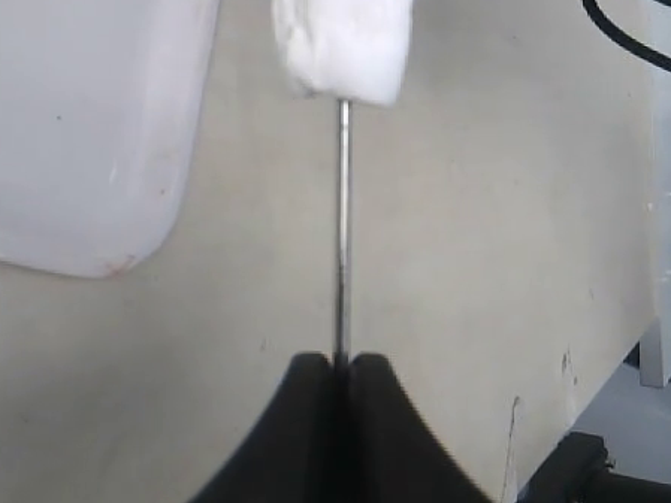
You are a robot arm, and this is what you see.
Depth estimate for the spot at (33, 396), please. Measure in metres. Around 0.19 m.
Give me the range from the camera to the spot at (12, 391). Measure in metres. Around 0.19 m.
Need the farther of the spot at (600, 194) and the spot at (378, 11) from the camera. The spot at (600, 194).
